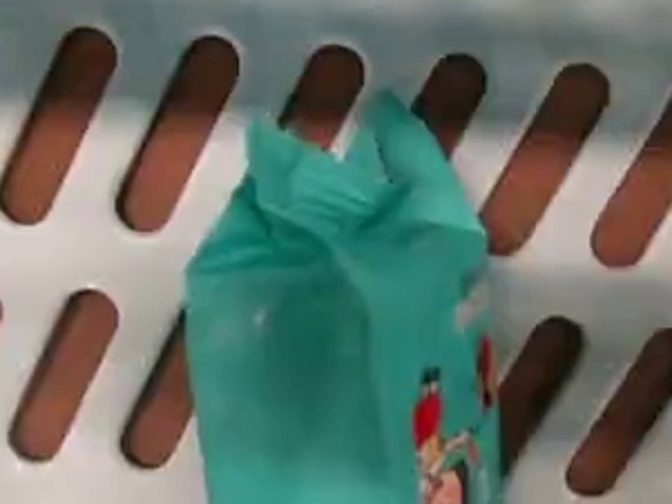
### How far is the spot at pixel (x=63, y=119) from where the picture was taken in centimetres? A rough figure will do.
16 cm

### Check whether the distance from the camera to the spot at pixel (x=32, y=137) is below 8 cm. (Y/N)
N

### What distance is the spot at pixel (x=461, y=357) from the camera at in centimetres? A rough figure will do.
13 cm

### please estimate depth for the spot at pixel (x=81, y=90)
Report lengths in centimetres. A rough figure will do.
16 cm

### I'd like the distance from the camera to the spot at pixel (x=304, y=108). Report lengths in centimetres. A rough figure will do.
16 cm

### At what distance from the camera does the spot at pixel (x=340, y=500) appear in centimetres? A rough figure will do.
12 cm

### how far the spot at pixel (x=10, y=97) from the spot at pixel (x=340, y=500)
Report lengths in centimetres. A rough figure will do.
10 cm

